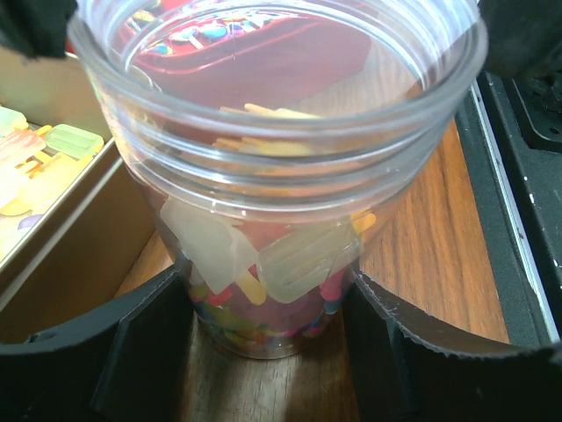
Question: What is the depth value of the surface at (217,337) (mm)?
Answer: Looks like 131 mm.

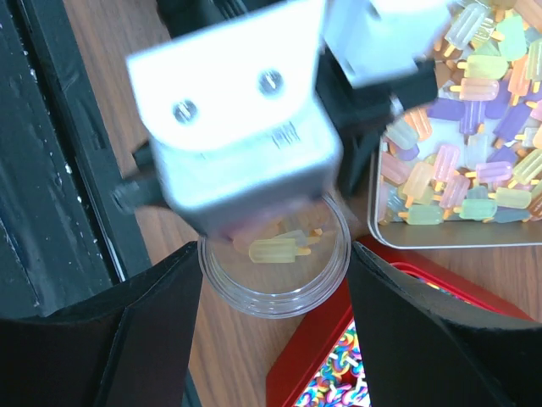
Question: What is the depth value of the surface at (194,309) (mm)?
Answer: Looks like 129 mm.

